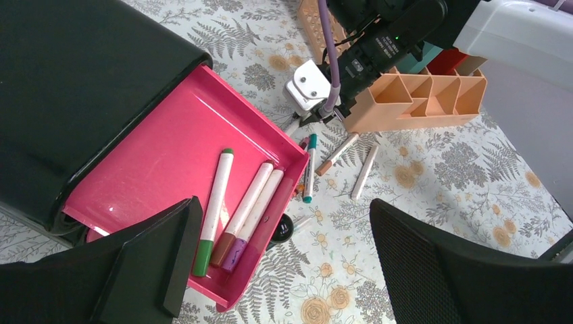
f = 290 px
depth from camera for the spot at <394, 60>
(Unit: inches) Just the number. 13.5
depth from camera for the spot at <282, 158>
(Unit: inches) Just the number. 12.9
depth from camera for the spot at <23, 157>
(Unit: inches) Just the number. 7.0
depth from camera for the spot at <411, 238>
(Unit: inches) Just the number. 3.9
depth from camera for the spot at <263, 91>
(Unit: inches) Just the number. 19.9
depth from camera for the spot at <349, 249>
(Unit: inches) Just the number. 16.7
